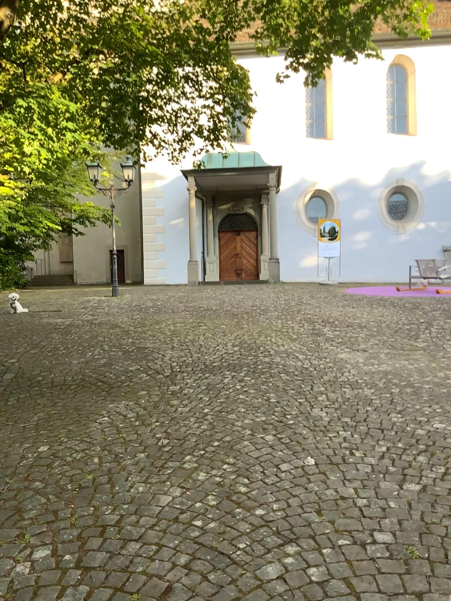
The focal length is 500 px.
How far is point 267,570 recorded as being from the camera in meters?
1.92

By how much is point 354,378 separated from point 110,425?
2170 mm

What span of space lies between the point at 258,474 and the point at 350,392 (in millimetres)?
1622

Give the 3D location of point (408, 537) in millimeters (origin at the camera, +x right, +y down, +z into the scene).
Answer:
(770, 1019, 2084)

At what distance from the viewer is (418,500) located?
237 cm

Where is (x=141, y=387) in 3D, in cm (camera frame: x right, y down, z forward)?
(-81, 90, 481)

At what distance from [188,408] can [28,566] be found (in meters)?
2.01

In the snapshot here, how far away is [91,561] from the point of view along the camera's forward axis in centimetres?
207

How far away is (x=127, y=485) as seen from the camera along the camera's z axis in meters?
2.69

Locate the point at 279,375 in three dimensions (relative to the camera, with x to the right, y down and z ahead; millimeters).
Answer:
(529, 786, 4793)

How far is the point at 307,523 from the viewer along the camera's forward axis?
2225 millimetres

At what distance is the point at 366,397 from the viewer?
3.94 metres

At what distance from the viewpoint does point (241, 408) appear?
389 centimetres

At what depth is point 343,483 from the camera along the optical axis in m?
2.57

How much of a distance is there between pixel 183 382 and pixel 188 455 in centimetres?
183

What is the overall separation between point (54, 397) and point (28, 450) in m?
1.46

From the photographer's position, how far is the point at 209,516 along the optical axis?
2.32 meters
